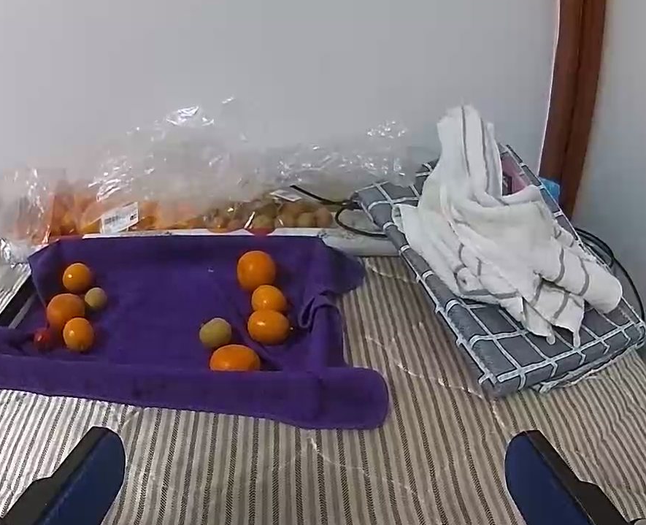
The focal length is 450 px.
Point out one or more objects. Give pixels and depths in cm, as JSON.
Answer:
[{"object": "purple towel", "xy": [160, 369], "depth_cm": 32.2}, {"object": "grey checked cloth", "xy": [522, 355], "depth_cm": 35.3}, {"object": "green fruit", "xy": [214, 331], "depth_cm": 37.9}]

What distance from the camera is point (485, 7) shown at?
536mm

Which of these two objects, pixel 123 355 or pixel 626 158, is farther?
pixel 626 158

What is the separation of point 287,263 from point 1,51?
0.553m

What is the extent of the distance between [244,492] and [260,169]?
37.5cm

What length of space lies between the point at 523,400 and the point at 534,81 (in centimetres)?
49.4

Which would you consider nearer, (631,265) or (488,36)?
(631,265)

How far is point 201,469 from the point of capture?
287 mm

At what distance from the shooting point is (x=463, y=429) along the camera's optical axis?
31.8 cm

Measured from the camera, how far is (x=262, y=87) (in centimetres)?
58.2

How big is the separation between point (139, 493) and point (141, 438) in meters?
0.050

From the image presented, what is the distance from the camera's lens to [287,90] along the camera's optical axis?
586 millimetres

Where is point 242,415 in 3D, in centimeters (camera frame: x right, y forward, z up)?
(-6.2, 33.1, -11.8)

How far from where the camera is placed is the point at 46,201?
52.4 cm

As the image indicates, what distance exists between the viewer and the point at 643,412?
1.055ft

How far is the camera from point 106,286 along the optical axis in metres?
0.463

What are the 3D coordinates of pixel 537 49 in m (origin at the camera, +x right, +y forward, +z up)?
(0.320, 0.567, 0.327)

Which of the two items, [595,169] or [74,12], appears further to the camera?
[595,169]
